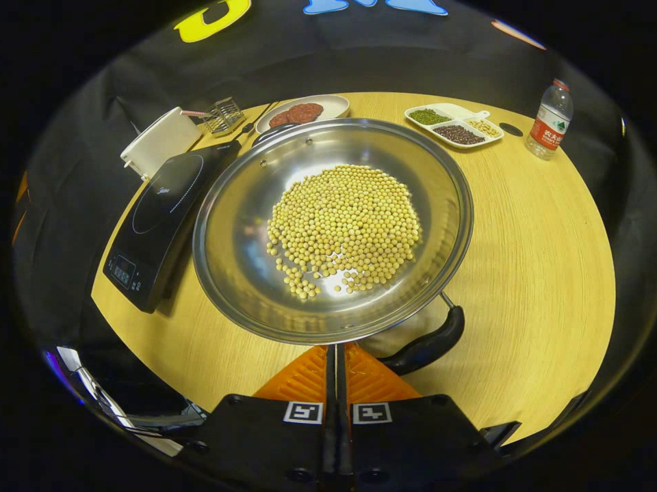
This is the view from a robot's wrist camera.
Find the depth of the pot seen at (332, 229). A rough figure will do. 214 mm
Q: distance between the spot at pixel (364, 242) and the spot at pixel (335, 385)? A rough figure will do. 143 mm
Judge whether the spot at pixel (334, 256) lies more than 90 mm away from the camera. yes
How far away does the spot at pixel (335, 385) sit from the point where this was shot? A rough figure will do. 86 mm
what's the gap in depth from the spot at pixel (364, 242) to the spot at pixel (312, 151)
A rough figure will do. 33 mm
I want to know how far the spot at pixel (216, 155) is from the camera. A rough figure will do. 322 mm
How long would a straight line from the spot at pixel (312, 151) to the pot seen at (332, 229) be? A rough figure will do. 111 mm
